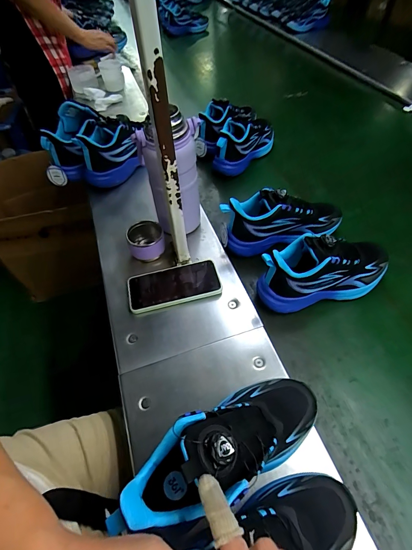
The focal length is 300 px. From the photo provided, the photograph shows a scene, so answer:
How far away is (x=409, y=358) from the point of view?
46.6cm

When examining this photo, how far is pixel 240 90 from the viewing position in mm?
1565

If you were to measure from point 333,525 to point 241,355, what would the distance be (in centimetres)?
21.9

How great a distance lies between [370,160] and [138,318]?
75.0cm

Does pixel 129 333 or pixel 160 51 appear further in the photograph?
pixel 129 333

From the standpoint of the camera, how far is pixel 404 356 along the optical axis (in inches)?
18.48

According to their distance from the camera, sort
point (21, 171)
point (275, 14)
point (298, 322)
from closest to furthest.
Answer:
point (298, 322) → point (21, 171) → point (275, 14)

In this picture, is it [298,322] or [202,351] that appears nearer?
[202,351]

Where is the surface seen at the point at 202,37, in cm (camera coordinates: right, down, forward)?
(-1.9, -125.5, 158.5)

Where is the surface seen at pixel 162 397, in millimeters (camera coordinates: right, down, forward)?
(-62, 175, 429)

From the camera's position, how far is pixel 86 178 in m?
0.710

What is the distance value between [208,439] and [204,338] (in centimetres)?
20.2

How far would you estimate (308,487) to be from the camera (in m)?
0.312

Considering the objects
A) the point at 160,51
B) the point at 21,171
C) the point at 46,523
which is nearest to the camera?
the point at 46,523

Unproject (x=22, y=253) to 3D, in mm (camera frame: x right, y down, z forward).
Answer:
(-671, -79, 1093)

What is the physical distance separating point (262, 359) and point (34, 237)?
0.941m

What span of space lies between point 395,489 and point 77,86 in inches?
52.29

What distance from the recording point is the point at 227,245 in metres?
0.590

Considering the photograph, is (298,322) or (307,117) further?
(307,117)

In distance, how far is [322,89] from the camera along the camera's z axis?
1276 millimetres

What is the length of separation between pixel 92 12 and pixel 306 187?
1.519 metres

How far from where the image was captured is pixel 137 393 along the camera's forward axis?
17.04 inches

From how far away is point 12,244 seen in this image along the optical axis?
41.58 inches
